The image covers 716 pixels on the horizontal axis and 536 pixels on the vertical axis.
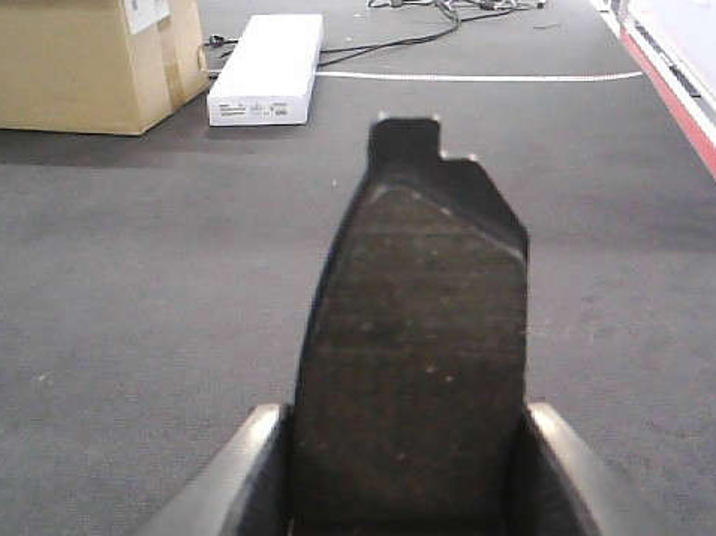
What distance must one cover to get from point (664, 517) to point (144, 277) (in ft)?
2.181

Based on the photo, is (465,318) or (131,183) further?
(131,183)

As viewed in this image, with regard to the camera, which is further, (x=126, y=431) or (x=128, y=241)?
(x=128, y=241)

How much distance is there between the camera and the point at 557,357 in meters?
0.570

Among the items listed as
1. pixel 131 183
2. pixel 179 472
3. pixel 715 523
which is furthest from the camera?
pixel 131 183

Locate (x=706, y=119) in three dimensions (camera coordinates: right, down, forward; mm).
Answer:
(496, -213, 1040)

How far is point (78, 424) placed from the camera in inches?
20.73

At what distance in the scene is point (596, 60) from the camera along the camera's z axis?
4.432 feet

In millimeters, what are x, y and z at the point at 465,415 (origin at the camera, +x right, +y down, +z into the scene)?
(17, 24, 117)

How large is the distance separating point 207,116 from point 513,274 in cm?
106.3

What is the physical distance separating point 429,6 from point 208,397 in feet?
4.963

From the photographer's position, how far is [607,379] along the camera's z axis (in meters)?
0.542

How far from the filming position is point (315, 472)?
0.392 ft

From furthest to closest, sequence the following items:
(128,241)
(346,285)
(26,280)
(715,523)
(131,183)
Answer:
1. (131,183)
2. (128,241)
3. (26,280)
4. (715,523)
5. (346,285)

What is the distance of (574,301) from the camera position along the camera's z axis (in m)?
0.638

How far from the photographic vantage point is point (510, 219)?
12.0 cm

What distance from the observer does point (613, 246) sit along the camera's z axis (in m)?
0.725

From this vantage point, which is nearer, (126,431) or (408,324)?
(408,324)

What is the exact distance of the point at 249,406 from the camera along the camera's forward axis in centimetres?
53.5

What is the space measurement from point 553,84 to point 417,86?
22.7cm

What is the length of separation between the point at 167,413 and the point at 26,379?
4.86 inches

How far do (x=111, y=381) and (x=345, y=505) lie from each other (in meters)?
0.486

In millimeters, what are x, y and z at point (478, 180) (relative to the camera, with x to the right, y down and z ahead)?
(20, -14, 119)
